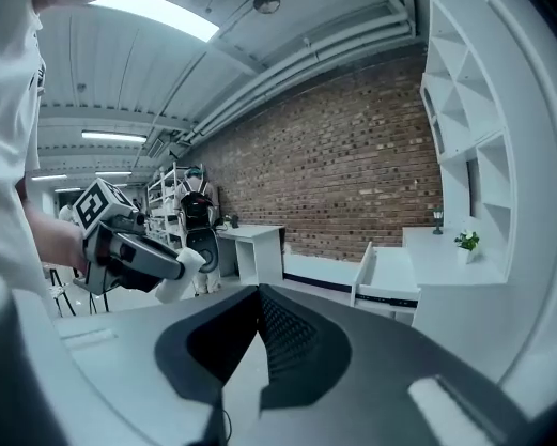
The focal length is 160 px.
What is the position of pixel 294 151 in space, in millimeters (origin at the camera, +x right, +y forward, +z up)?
(205, 1839, 859)

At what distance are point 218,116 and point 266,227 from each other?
73.72 inches

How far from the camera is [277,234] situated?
2028 mm

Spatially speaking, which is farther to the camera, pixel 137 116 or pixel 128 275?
pixel 137 116

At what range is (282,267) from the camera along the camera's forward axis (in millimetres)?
2178

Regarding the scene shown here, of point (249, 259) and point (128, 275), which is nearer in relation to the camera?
point (128, 275)

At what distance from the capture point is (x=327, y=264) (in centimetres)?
183.6

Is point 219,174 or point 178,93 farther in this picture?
point 219,174

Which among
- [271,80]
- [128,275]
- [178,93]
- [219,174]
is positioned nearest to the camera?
[128,275]

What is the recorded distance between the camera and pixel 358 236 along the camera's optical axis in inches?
63.23

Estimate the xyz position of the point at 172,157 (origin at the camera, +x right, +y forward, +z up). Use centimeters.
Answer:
(-260.5, 329.9, 159.1)

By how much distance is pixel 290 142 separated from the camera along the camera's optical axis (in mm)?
1845

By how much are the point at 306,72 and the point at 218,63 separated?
108.7cm

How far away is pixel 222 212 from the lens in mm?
2859

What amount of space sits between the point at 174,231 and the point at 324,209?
2941 mm

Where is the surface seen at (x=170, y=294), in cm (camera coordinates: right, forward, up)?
(-13.4, 17.3, -9.5)

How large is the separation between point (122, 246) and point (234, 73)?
2.519 m

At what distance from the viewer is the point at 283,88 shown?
5.408ft

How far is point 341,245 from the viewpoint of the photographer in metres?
1.727

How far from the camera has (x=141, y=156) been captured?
3.205 m

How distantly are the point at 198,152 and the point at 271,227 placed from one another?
2.475 m

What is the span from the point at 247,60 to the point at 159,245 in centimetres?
220.8

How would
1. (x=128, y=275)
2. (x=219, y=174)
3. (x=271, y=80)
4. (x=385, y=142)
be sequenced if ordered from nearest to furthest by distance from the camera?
(x=128, y=275), (x=385, y=142), (x=271, y=80), (x=219, y=174)
